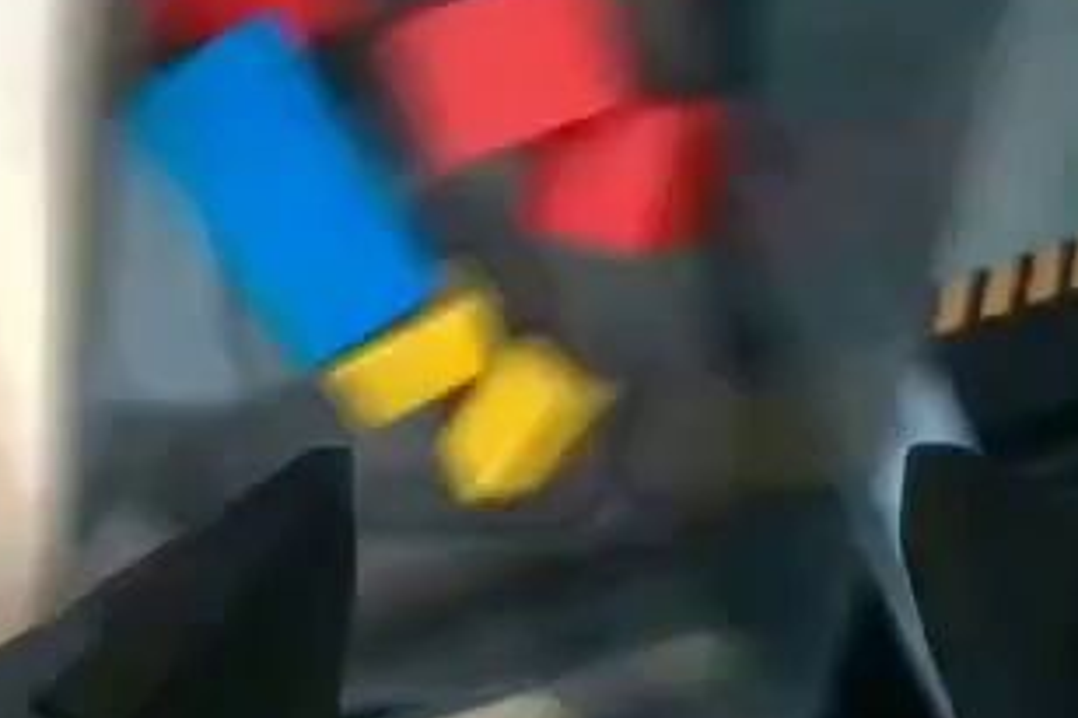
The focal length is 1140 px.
If the robot finishes with the blue block @ <236, 124> and moves on to the square yellow brick @ <540, 401>, is its sideways motion in the image to the right or left? -> right
If a robot misplaced the blue block @ <236, 124> onto the square yellow brick @ <540, 401>'s location, which direction in the image fixes it, left or right? -> left
